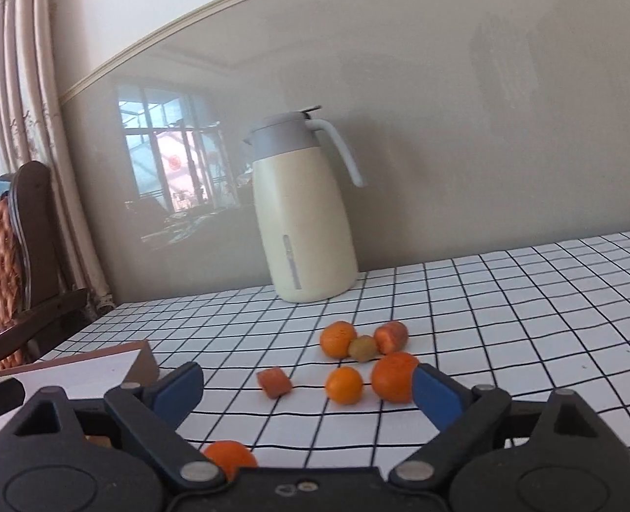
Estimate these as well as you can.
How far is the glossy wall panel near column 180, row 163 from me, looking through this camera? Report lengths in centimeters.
66.8 centimeters
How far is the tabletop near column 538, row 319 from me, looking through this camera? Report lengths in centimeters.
31.9 centimeters
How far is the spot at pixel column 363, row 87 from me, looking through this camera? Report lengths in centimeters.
55.3 centimeters
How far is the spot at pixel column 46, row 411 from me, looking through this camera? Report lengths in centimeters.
6.7 centimeters
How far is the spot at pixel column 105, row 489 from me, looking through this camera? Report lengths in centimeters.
4.3 centimeters
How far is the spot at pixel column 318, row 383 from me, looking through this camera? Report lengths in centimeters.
31.7 centimeters
